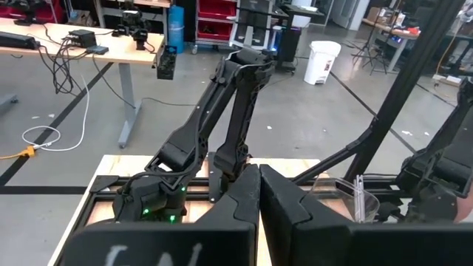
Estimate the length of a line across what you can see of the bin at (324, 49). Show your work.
Real size ≈ 61.6 cm
Edge pixels: (318, 82), (326, 41)
Size in pixels = √((326 − 318)² + (82 − 41)²) = 42 px
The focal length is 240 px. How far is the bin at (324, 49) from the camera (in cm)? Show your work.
Depth = focal length × real size ÷ size in pixels = 240 × 61.6 ÷ 42 = 352.0 cm
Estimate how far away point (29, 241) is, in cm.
133.1
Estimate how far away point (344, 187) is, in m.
0.715
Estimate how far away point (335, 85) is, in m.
3.907
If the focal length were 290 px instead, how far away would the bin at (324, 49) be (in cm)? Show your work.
Depth = focal length × real size ÷ size in pixels = 290 × 61.6 ÷ 42 = 425.3 cm
